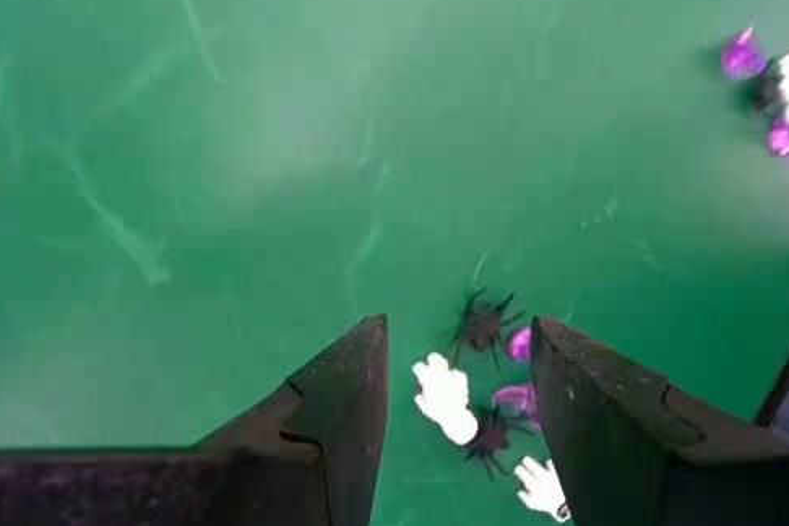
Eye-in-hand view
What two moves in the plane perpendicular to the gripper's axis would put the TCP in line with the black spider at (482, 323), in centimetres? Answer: right: 1.7 centimetres, down: 4.4 centimetres
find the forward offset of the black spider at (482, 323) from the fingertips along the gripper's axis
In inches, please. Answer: 3.5 inches
